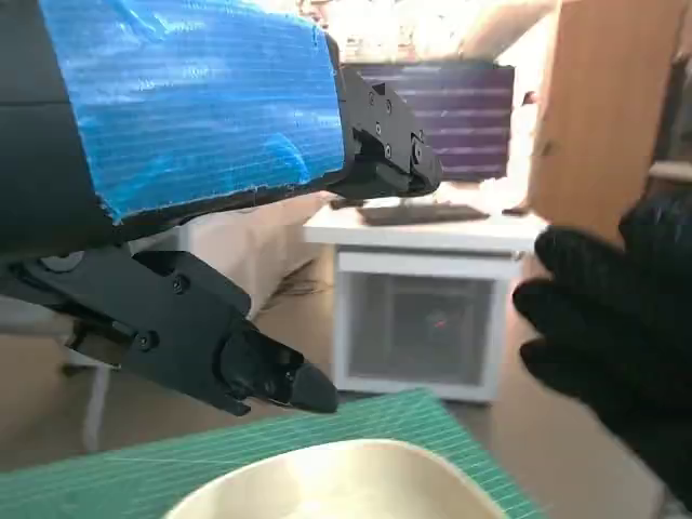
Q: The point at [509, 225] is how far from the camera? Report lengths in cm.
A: Around 138.3 centimeters
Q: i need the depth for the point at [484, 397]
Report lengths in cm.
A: Around 176.5 centimeters
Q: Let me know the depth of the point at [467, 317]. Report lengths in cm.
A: Around 169.4 centimeters
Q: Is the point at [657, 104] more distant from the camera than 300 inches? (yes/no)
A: No
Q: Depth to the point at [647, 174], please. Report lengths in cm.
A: Around 335.4 centimeters
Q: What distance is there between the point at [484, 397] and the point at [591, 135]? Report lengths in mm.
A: Around 2965 millimeters
